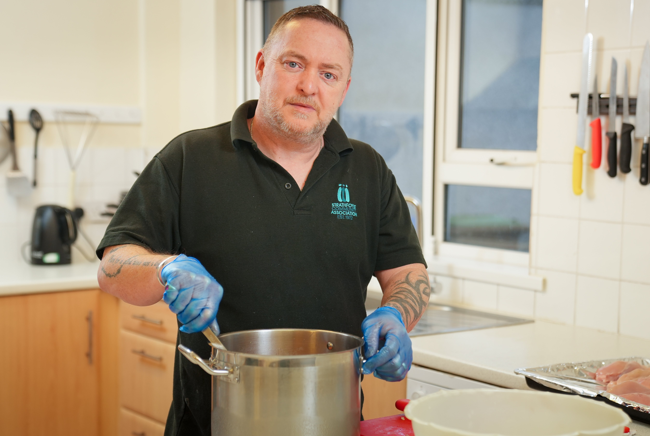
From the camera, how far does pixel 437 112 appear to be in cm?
272

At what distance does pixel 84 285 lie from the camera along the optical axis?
2747 millimetres

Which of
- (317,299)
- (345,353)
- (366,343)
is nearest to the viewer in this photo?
(345,353)

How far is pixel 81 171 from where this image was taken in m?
3.31

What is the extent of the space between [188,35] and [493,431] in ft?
9.08

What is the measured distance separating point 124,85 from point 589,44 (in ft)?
6.84

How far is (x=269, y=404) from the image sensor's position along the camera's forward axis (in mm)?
985

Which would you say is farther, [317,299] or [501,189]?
[501,189]

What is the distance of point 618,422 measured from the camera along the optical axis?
0.98 m

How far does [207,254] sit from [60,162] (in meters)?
2.05

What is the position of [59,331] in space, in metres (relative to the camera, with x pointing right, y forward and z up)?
(-0.94, 2.72, -0.41)

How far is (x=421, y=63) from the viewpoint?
9.39ft

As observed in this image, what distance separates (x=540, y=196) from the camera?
7.53 ft

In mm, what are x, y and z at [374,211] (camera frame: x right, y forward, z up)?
(101, 1558, 12)

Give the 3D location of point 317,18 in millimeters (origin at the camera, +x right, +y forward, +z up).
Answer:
(-14, 1431, 372)

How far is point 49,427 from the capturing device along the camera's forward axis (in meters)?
2.74

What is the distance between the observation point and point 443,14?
2.68m

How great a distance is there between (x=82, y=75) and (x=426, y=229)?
1641mm

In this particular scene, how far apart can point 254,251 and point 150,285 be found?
0.24m

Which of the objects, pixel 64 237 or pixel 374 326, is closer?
pixel 374 326

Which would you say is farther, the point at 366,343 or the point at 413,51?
the point at 413,51

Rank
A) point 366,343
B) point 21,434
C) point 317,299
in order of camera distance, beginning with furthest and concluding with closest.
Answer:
point 21,434 > point 317,299 > point 366,343

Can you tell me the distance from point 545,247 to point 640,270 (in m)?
0.30
